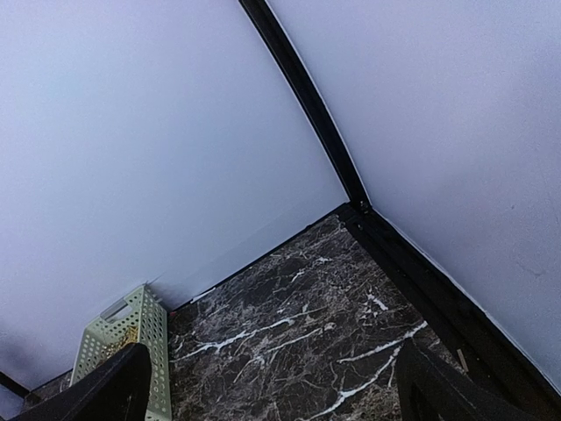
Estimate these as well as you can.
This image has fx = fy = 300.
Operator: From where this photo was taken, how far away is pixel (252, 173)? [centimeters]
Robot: Around 53.4 cm.
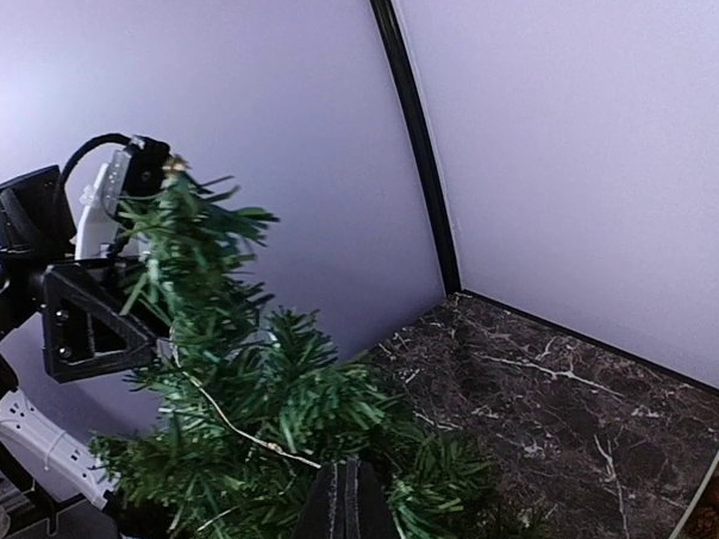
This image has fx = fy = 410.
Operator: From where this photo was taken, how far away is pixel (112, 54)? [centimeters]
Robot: Around 48.0 cm.
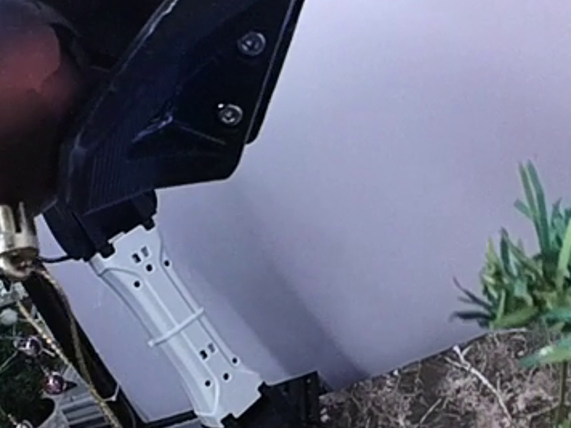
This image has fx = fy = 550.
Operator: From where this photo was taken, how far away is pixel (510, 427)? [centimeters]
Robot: Around 51.4 cm.
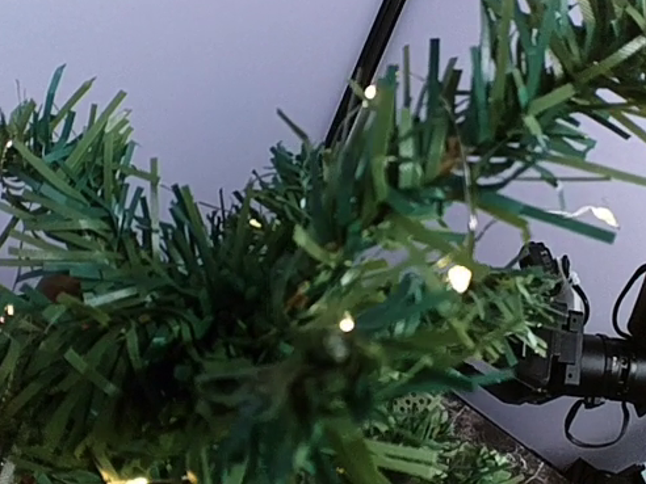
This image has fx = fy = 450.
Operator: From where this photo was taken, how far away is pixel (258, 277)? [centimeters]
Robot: Around 8.1 cm.
